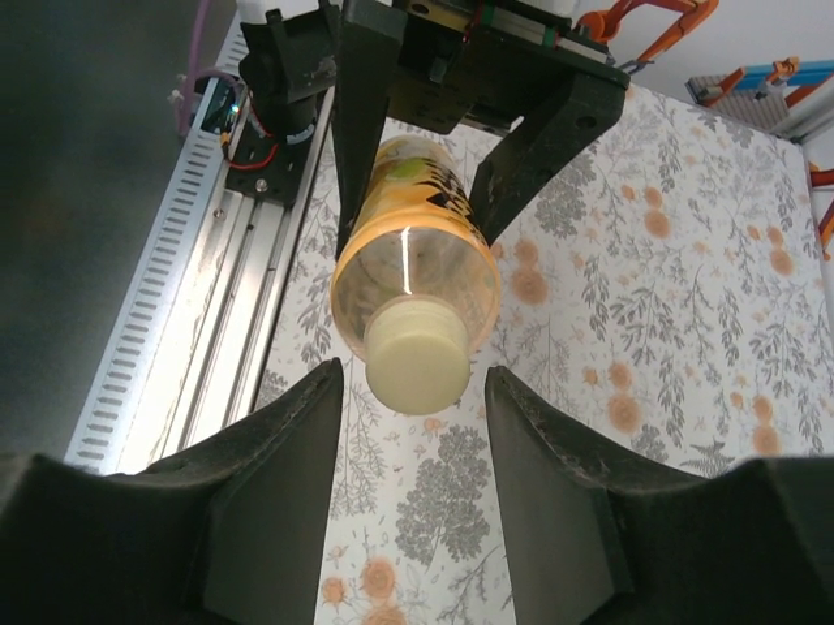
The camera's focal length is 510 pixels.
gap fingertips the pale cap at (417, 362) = 1.0cm
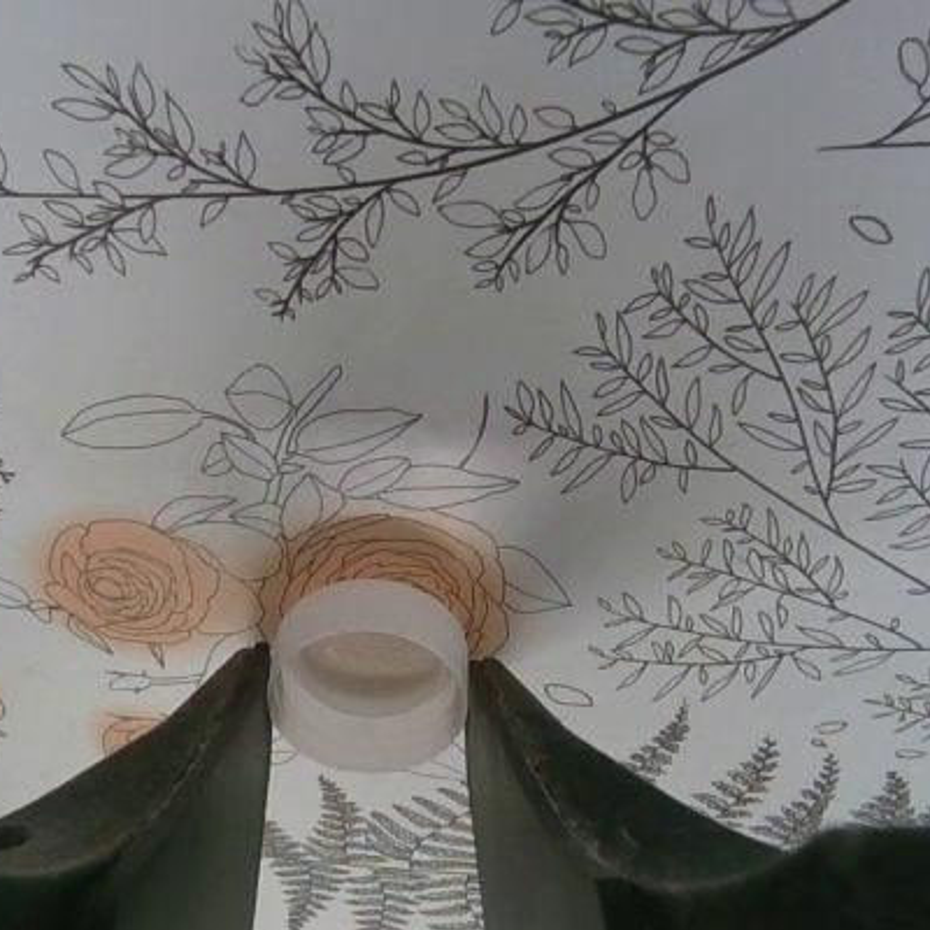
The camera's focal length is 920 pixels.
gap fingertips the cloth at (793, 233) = 8.7cm
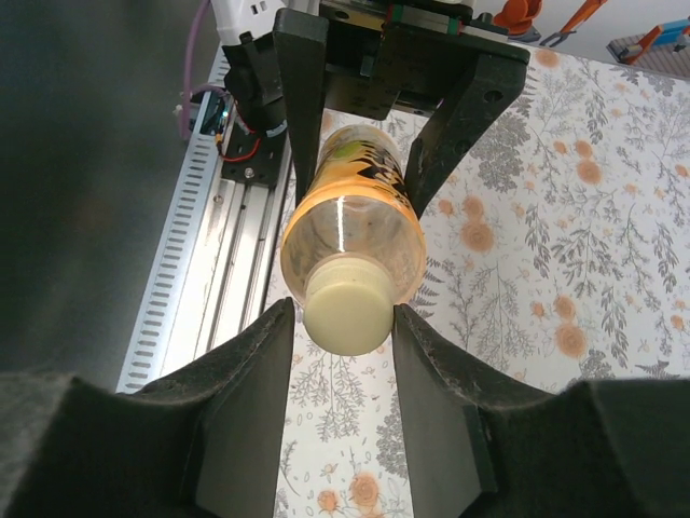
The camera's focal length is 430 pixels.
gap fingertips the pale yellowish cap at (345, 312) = 1.3cm
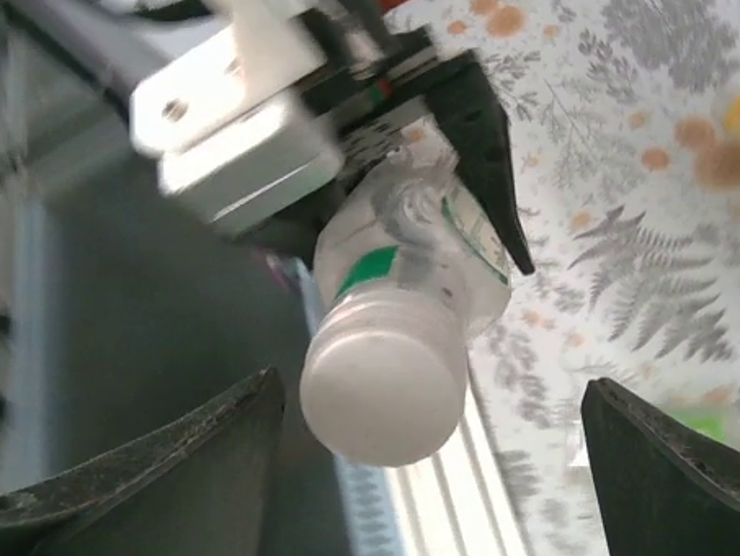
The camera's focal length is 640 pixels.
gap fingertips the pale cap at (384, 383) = 1.1cm
